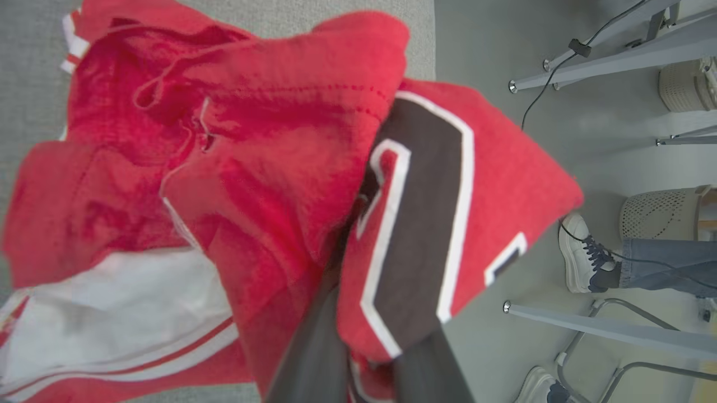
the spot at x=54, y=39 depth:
119 millimetres
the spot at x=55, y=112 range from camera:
120 millimetres
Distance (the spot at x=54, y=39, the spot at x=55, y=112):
35 millimetres
